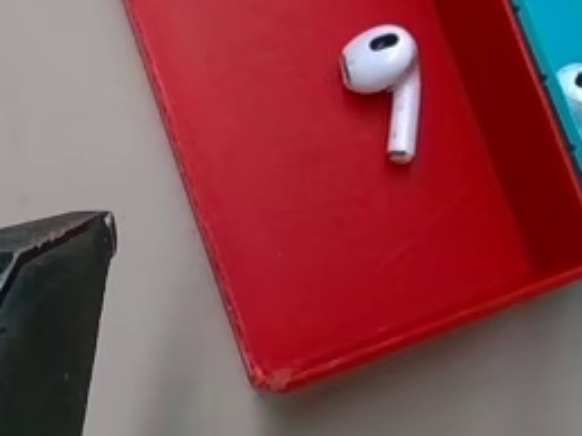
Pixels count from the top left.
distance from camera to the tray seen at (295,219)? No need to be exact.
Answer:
20 cm
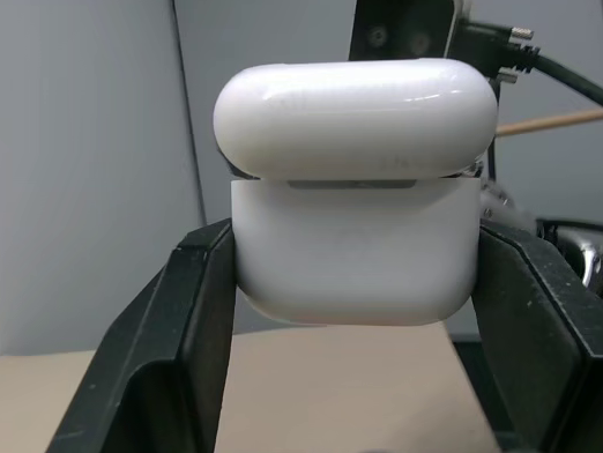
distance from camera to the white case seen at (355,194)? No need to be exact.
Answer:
9 cm
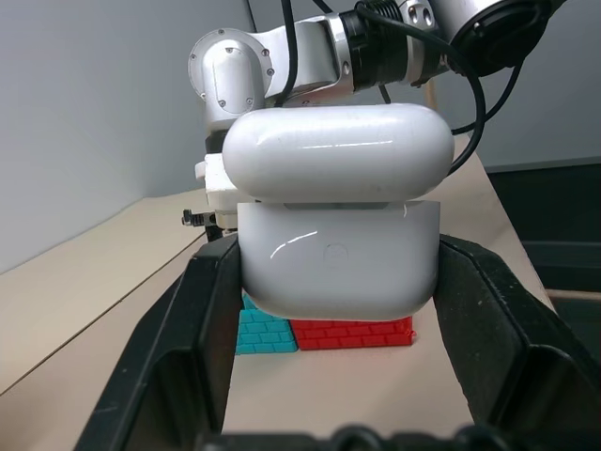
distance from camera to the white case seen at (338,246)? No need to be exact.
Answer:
9 cm
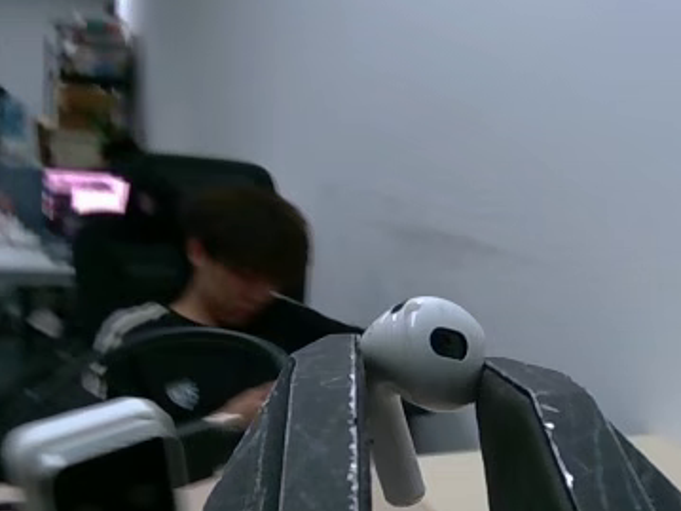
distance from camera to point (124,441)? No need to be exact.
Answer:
23 cm
